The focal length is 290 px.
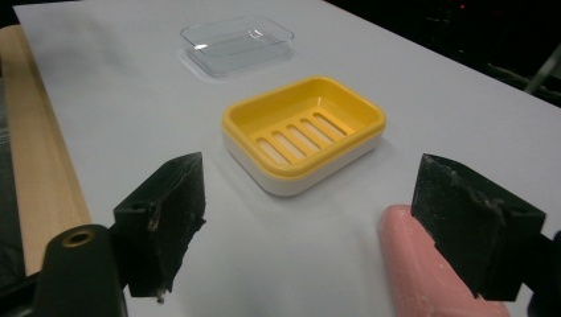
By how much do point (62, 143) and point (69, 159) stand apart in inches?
1.89

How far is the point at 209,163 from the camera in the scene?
0.25 metres

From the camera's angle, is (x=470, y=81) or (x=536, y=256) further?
(x=470, y=81)

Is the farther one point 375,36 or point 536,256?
point 375,36

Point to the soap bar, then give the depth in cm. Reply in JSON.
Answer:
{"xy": [424, 271], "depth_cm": 16.3}

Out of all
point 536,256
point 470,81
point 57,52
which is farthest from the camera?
point 470,81

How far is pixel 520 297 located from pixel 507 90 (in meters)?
0.31

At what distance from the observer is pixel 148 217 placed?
63 mm

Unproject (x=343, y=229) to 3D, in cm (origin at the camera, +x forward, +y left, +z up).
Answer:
(21.2, -4.7, -5.3)

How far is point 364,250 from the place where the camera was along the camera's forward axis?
0.20m

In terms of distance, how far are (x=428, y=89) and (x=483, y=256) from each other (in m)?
0.35

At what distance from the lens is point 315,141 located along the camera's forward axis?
0.26 meters

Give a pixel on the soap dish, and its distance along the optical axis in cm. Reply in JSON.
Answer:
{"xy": [304, 132], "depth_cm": 27.1}

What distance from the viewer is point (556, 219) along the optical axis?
236mm

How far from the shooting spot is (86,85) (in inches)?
12.40

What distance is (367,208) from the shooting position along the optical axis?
228 mm

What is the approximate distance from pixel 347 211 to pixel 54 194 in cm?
23.7

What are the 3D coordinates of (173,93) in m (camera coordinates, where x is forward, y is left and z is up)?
(0.317, 0.117, 0.072)

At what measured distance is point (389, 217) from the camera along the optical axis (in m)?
0.19
